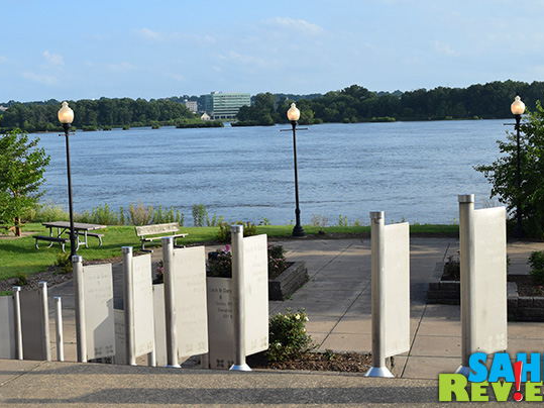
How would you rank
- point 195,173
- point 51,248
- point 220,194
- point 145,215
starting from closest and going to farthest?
point 51,248 < point 145,215 < point 220,194 < point 195,173

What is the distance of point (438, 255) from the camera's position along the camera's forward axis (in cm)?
1529

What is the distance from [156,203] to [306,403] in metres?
45.5

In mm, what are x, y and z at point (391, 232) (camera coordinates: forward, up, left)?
(5588, -228, -943)

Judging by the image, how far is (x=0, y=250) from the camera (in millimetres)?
16994

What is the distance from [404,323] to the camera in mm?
5858

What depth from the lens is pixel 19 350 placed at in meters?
6.75

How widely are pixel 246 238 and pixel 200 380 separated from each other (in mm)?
1247

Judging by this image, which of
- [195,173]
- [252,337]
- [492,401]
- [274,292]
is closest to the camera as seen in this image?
[492,401]

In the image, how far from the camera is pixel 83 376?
239 inches

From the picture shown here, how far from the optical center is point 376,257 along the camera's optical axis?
5558 millimetres

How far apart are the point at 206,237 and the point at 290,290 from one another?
24.2ft

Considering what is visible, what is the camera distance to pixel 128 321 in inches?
244

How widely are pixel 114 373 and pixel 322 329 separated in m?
3.83

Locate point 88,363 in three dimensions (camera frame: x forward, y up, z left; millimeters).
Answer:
(6405, -1459, 1686)

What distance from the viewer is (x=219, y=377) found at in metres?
5.99

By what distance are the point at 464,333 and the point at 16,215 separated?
13649mm

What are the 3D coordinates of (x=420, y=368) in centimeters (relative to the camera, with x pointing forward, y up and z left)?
(758, -176, -159)

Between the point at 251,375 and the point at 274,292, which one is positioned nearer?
the point at 251,375

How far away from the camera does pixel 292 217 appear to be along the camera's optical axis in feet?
128

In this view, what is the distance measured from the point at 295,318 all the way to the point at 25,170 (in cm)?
1155
